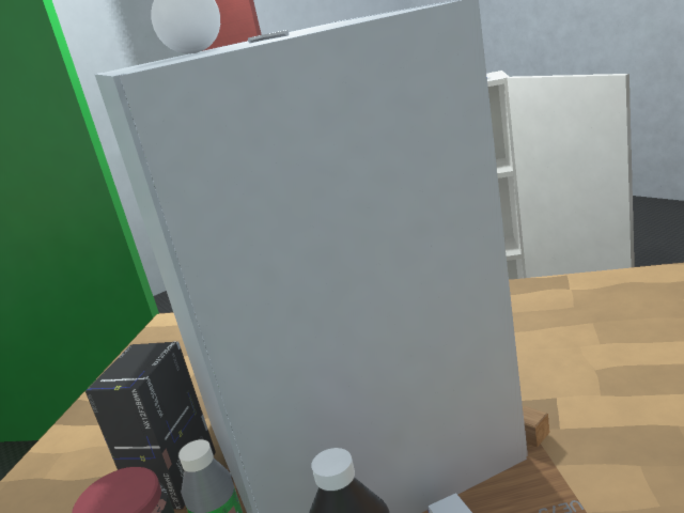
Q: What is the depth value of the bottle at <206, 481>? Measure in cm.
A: 58.6 centimeters
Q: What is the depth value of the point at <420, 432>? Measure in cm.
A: 61.2 centimeters
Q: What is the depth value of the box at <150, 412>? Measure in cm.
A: 67.3 centimeters
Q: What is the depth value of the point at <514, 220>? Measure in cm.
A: 209.9 centimeters
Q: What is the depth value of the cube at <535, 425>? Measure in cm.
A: 68.7 centimeters
